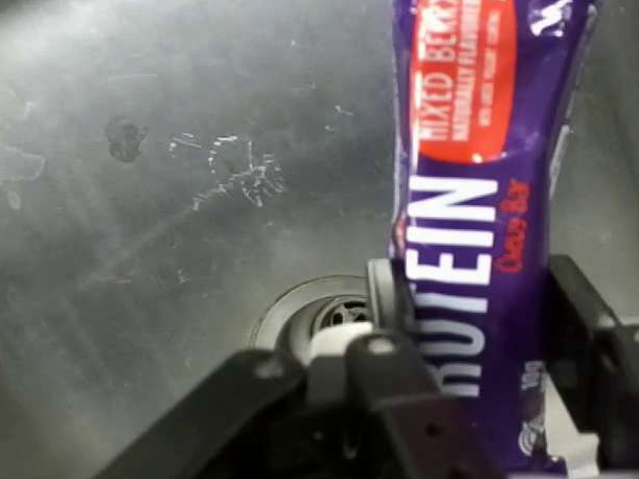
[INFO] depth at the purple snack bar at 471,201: 0.14 m
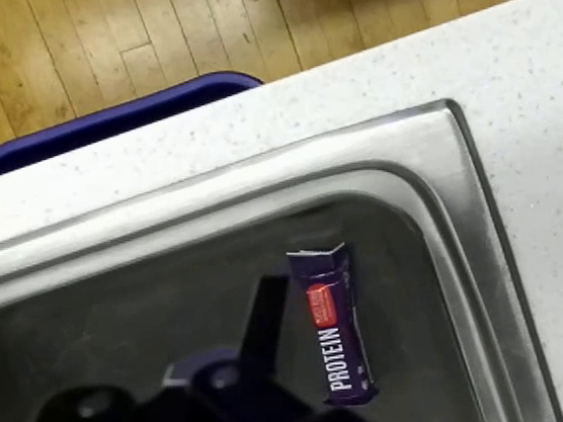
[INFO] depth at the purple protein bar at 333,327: 0.60 m
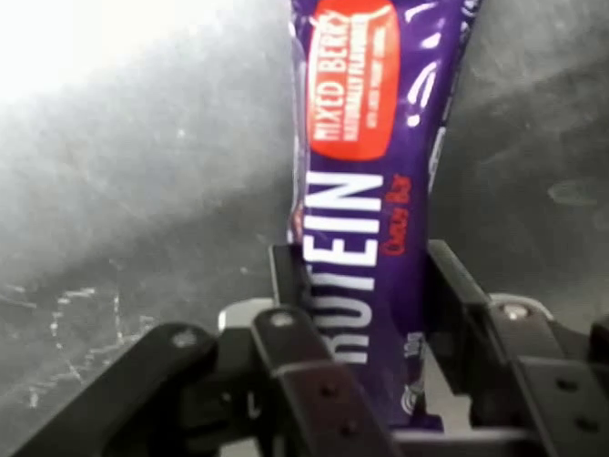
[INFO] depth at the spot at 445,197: 0.18 m
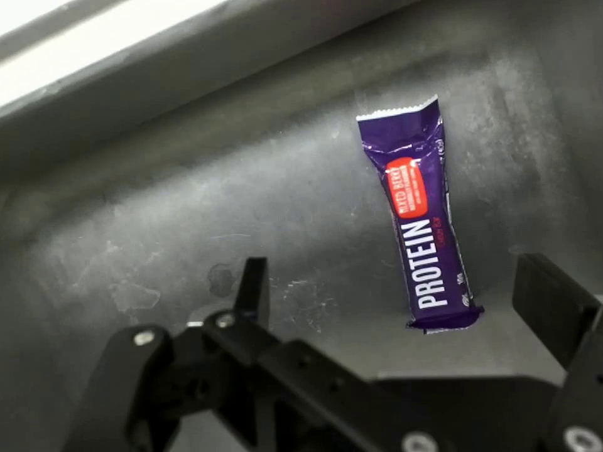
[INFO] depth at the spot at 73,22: 0.17 m
